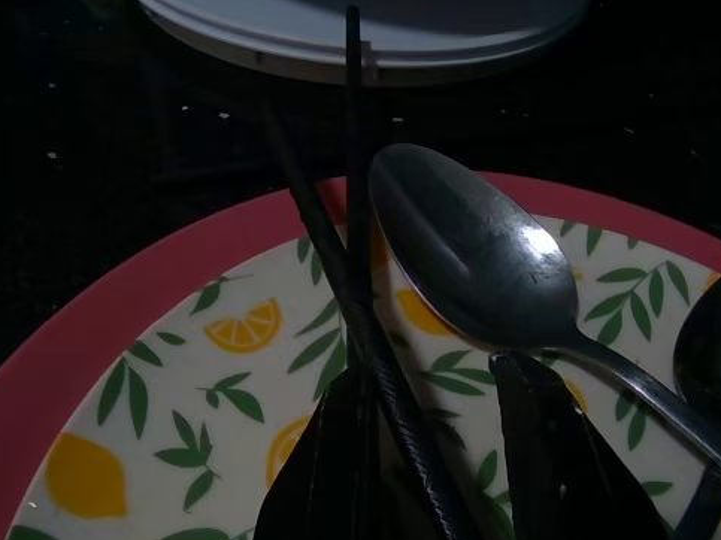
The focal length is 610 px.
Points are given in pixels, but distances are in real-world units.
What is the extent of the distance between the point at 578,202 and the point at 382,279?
0.206ft

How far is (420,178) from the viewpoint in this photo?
0.144 m

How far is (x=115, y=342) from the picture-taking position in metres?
0.123

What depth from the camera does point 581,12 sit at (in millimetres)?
254

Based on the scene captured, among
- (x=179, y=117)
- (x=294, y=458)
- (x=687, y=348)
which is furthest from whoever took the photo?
(x=179, y=117)

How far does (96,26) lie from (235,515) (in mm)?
225

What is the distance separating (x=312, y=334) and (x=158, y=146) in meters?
0.101

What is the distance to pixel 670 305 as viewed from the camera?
14.1 centimetres

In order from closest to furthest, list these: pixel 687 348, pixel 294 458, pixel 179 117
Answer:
pixel 294 458, pixel 687 348, pixel 179 117

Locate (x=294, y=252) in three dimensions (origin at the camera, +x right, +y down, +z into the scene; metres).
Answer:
(-0.015, -0.004, 0.145)

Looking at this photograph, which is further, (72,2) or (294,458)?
(72,2)

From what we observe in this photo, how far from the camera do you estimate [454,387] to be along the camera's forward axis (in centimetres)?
11.8

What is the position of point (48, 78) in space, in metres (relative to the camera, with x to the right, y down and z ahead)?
(-0.112, -0.069, 0.224)

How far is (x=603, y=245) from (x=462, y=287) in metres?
0.043

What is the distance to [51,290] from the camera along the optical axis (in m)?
0.148

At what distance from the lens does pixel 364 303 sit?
11.8 cm

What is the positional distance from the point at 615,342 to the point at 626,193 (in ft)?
0.236

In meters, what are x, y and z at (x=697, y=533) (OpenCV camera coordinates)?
(0.059, 0.046, 0.102)

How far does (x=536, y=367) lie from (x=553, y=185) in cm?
8.1

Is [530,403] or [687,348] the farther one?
[687,348]

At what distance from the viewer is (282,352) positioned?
0.415 ft

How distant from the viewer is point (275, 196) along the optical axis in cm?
15.8
